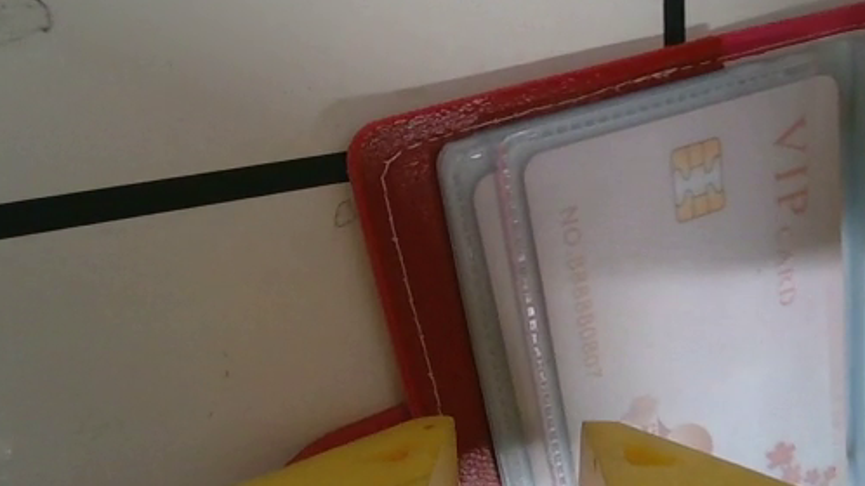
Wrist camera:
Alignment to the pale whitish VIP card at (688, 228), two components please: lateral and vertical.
25 mm to the right, 23 mm up.
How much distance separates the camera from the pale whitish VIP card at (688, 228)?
Around 102 mm.
